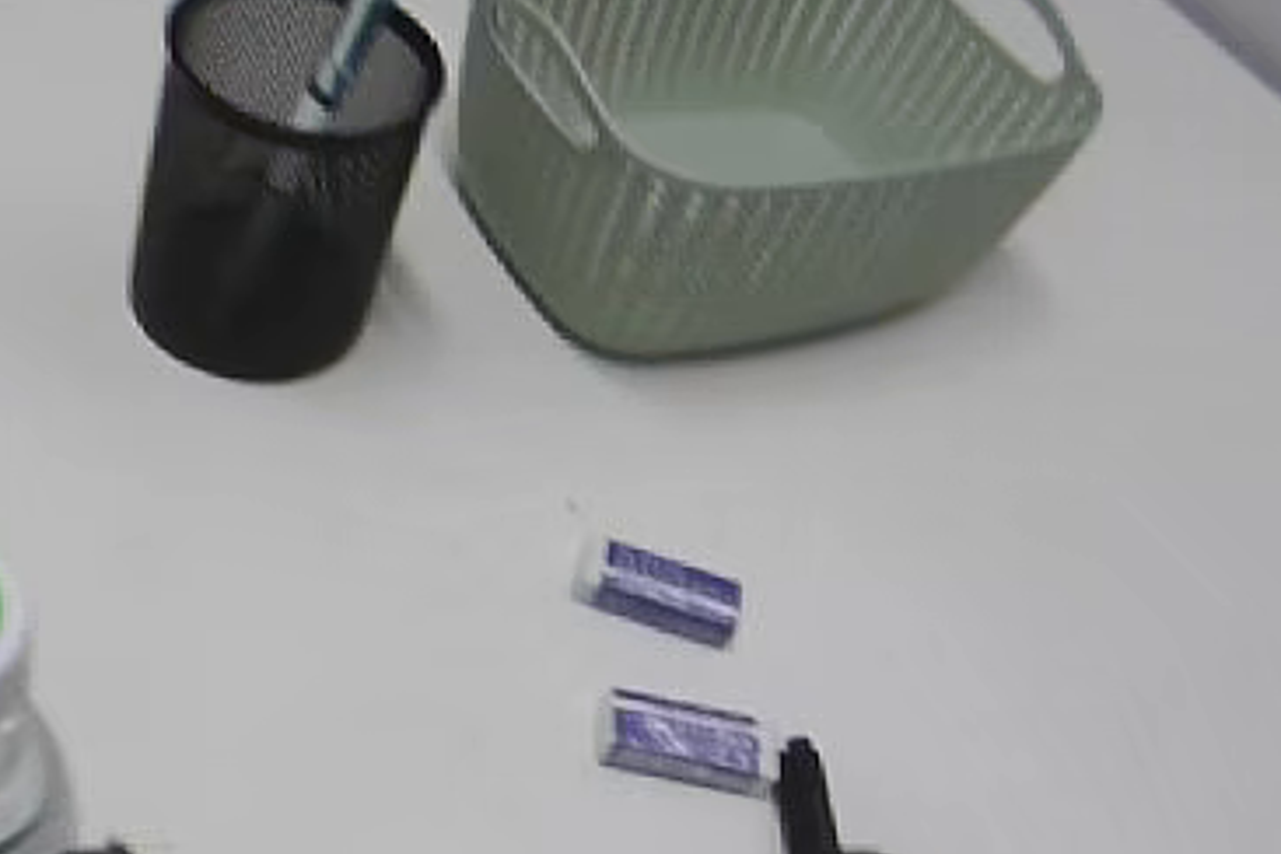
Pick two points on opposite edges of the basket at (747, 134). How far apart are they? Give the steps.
Actual size: about 22.2 cm
Edge pixels: (458, 152), (1096, 94)
Size in pixels = sqrt((1096 - 458)^2 + (152 - 94)^2) = 641 px
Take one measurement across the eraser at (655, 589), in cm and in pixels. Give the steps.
Actual size: about 4.7 cm
Edge pixels: (579, 564), (735, 616)
Size in pixels = sqrt((735 - 579)^2 + (616 - 564)^2) = 164 px
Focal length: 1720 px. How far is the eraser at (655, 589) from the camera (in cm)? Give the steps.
Depth = focal length * actual size / size in pixels = 1720 * 4.7 / 164 = 49.3 cm
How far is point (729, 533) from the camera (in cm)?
53.6
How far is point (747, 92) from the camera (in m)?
0.688
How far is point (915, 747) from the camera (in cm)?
49.6
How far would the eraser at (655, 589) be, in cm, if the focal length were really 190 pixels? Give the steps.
Depth = focal length * actual size / size in pixels = 190 * 4.7 / 164 = 5.4 cm
